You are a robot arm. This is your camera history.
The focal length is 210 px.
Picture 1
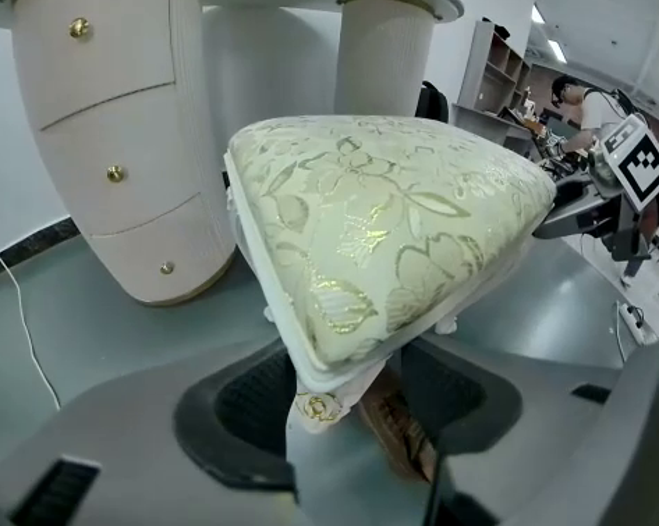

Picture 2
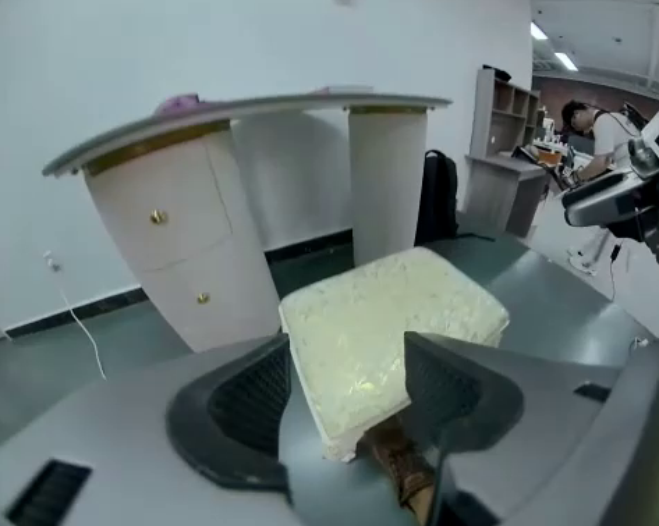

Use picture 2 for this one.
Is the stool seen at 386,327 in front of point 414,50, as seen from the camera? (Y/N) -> Y
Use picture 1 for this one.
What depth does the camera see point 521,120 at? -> Approximately 1013 mm.
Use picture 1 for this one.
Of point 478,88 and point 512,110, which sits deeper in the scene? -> Farther: point 512,110
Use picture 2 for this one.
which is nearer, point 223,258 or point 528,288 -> Point 223,258, I think.
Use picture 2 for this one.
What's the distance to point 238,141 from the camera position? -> Close to 756 mm.
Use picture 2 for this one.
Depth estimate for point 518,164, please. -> The depth is 995 mm.
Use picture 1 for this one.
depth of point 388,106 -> Maybe 495 mm.
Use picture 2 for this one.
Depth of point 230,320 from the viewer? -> About 606 mm from the camera.
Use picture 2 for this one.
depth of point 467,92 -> About 905 mm from the camera.
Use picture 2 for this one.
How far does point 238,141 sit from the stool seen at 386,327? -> approx 882 mm
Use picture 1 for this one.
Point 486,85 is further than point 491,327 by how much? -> Around 531 mm, I think.
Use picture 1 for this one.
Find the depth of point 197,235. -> That's 443 mm.
